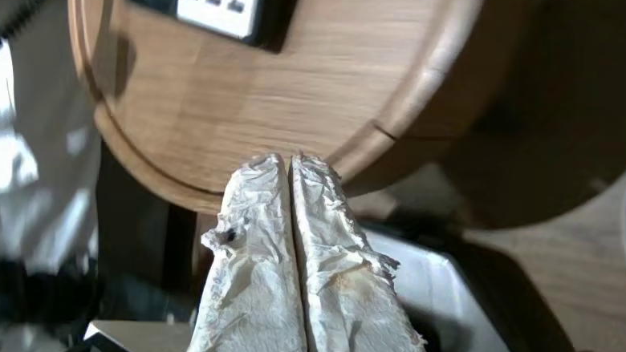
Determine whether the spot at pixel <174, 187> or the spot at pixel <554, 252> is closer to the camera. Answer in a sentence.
It's the spot at pixel <174, 187>.

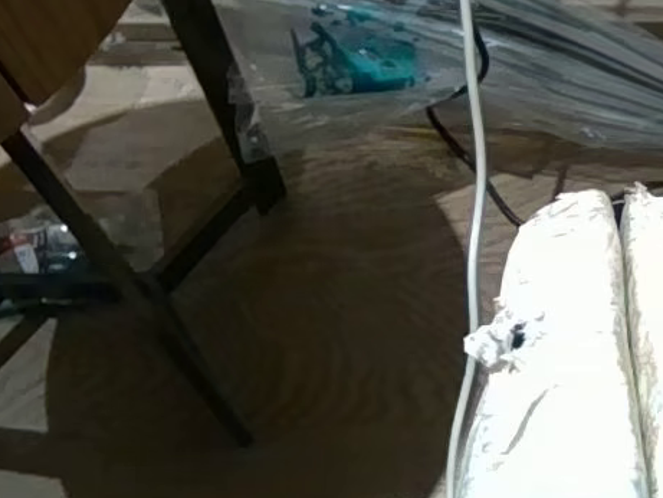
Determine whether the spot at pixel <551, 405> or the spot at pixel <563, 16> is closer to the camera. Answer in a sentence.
It's the spot at pixel <551, 405>.

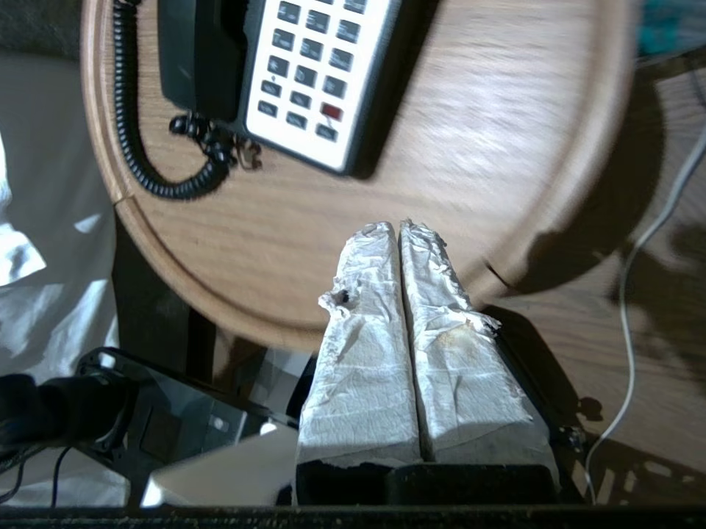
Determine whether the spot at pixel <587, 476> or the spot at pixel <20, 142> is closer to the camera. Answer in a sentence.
It's the spot at pixel <20, 142>.

